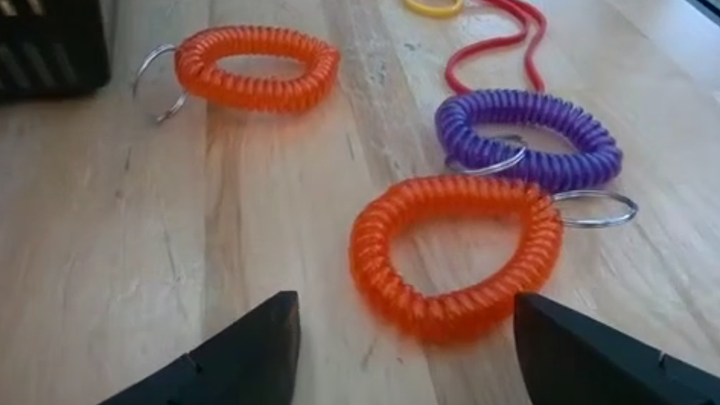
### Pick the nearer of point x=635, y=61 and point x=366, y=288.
point x=366, y=288

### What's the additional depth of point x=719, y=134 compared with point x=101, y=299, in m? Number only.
0.062

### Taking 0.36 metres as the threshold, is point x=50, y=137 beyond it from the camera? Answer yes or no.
no

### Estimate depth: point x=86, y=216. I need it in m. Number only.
0.128

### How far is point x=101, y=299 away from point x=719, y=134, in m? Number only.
0.202

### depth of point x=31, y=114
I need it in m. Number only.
0.154

